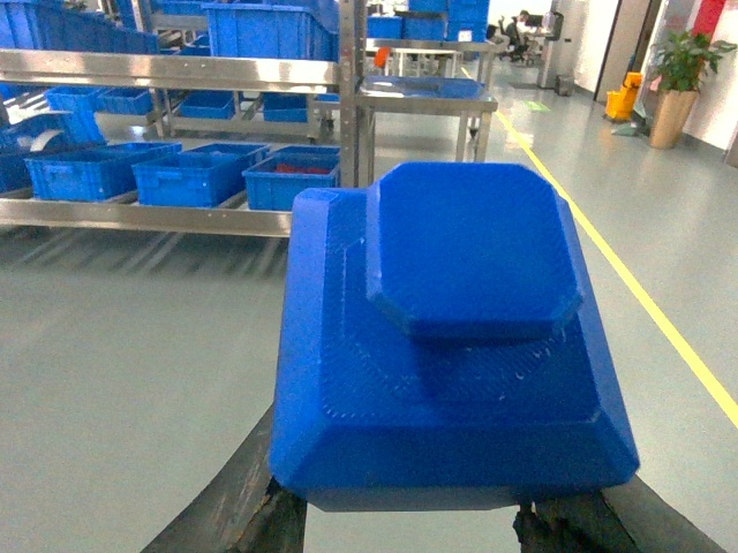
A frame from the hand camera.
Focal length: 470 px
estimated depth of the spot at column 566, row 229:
2.5 inches.
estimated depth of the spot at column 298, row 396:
2.5 inches.
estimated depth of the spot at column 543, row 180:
2.7 inches.
